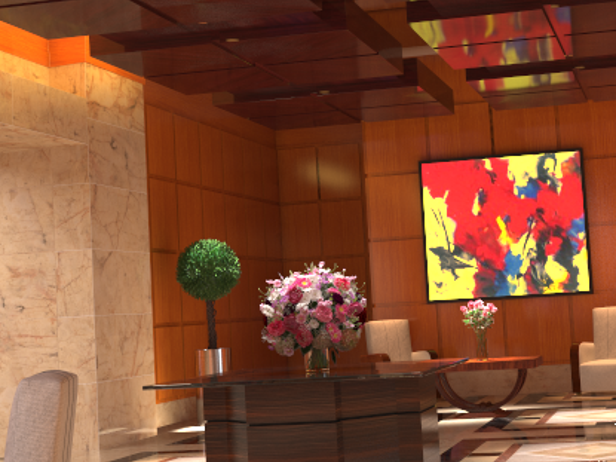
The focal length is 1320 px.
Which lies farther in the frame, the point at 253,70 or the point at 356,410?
the point at 253,70

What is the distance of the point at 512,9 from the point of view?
9885 millimetres

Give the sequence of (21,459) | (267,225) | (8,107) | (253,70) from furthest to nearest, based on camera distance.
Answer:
(267,225) > (253,70) > (8,107) > (21,459)

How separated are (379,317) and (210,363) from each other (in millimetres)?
2865

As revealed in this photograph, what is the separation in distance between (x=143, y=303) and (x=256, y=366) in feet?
14.6

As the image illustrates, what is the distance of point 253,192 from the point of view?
57.9ft

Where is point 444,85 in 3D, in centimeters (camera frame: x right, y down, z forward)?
(152, -162, 1454)

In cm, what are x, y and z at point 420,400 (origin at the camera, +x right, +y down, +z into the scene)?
(65, 98, 762)

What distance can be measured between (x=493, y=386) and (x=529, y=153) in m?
2.82

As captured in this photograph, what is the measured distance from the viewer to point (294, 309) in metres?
7.80

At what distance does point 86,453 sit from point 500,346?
5.81 meters

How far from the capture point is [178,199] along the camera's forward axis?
15.0 meters

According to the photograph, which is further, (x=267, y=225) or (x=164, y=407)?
(x=267, y=225)

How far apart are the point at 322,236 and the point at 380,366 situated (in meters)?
10.5

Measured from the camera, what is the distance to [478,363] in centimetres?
1264

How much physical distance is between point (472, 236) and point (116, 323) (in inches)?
199

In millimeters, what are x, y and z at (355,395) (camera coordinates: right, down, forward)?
(273, 933, 7503)

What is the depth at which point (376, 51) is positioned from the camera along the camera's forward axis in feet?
36.8

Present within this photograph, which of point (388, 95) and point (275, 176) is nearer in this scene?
point (388, 95)

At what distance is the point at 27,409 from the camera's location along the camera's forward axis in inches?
145

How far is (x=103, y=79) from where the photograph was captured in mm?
12492

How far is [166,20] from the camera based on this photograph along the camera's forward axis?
9644 mm

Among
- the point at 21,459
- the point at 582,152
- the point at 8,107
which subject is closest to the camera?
the point at 21,459
